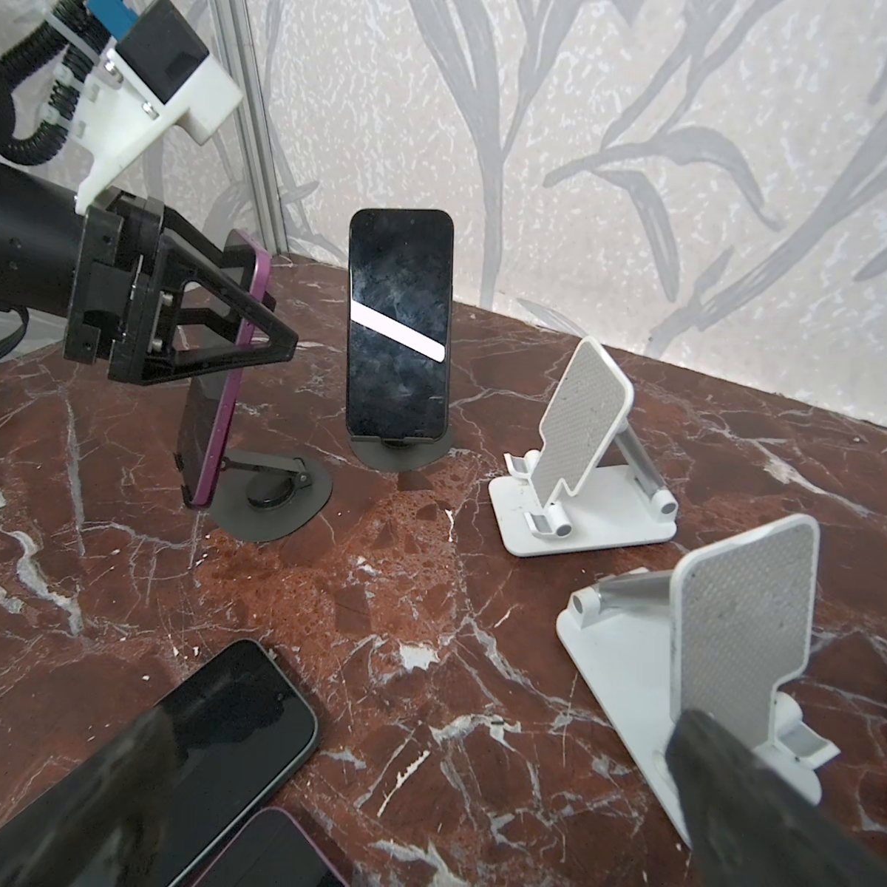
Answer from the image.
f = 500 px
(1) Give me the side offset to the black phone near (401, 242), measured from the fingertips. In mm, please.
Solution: left by 14 millimetres
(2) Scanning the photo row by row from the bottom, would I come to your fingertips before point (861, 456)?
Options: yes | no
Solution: yes
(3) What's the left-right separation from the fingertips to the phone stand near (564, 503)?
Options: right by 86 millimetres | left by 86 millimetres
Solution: right by 86 millimetres
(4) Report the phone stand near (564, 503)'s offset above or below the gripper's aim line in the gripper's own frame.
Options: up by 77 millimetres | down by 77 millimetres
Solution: down by 77 millimetres
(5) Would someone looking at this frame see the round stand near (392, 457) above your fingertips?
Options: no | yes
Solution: yes
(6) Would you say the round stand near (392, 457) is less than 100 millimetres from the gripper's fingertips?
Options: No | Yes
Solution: No
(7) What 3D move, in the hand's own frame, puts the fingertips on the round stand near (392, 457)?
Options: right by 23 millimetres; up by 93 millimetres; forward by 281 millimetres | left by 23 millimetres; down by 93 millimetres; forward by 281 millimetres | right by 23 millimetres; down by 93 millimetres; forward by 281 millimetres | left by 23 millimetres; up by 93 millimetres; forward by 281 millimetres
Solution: left by 23 millimetres; down by 93 millimetres; forward by 281 millimetres
